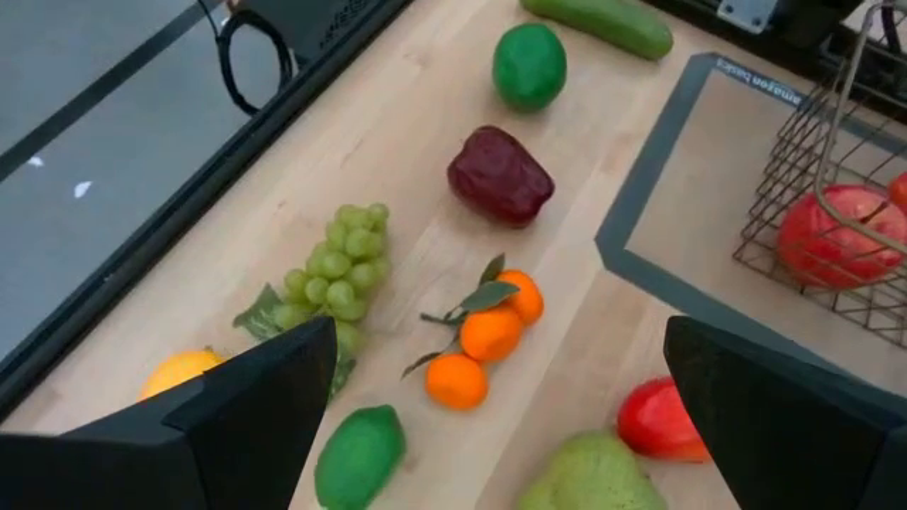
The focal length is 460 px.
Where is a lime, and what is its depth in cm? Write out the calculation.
Location: (359, 456)
Edge pixels: (331, 437), (388, 480)
Size in pixels = √((388 - 331)² + (480 - 437)²) = 71 px
Actual size ≈ 4.3 cm
Depth = focal length · actual size / size in pixels = 460 · 4.3 / 71 = 27.9 cm
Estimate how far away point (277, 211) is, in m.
0.38
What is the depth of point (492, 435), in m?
0.33
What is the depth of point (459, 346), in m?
0.34
